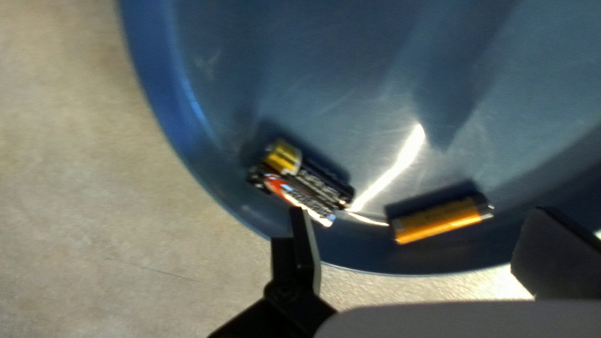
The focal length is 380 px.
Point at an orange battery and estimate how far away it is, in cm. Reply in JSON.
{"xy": [466, 211], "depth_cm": 19.1}
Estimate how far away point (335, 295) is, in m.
0.256
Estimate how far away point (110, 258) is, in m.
0.239
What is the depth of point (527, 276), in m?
0.144
